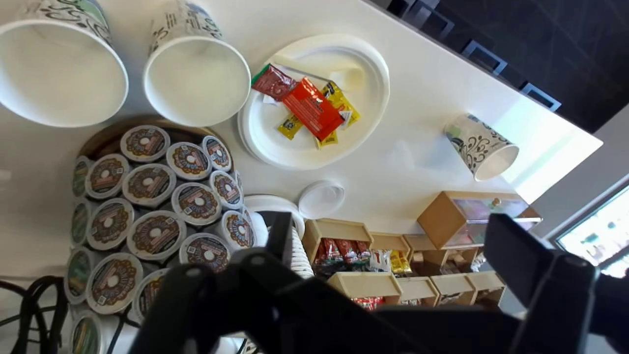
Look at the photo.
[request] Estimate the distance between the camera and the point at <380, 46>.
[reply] 48.7 centimetres
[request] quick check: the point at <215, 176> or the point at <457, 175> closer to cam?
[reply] the point at <215, 176>
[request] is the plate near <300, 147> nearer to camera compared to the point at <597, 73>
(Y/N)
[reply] Y
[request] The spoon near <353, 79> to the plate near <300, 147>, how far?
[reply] 13.1 centimetres
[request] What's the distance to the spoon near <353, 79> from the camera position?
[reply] 50.9 centimetres
